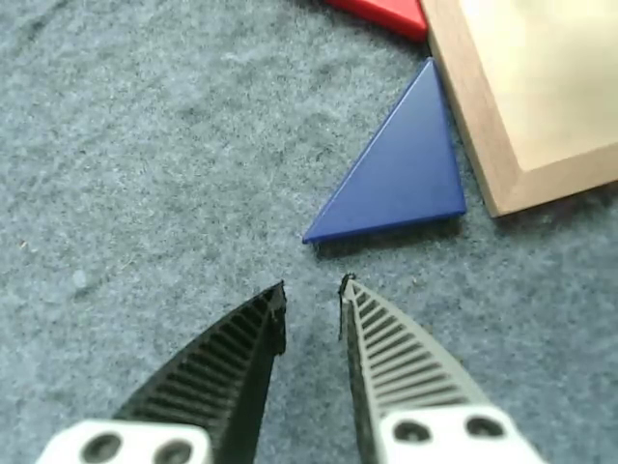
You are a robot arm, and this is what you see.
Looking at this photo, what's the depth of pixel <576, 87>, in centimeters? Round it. 13 cm
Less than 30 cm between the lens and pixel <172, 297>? yep
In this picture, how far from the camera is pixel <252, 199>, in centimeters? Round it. 14 cm
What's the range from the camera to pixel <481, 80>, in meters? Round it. 0.13 m
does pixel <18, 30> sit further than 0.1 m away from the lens yep
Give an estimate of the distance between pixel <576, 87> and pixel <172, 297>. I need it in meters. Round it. 0.14 m
